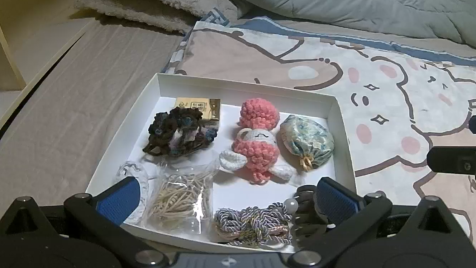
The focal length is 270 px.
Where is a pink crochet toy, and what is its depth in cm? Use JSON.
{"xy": [259, 113], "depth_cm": 36.9}
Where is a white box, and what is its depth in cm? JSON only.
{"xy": [235, 192], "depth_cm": 34.1}
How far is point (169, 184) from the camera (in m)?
0.313
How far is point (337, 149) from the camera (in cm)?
37.9
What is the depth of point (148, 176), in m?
0.321
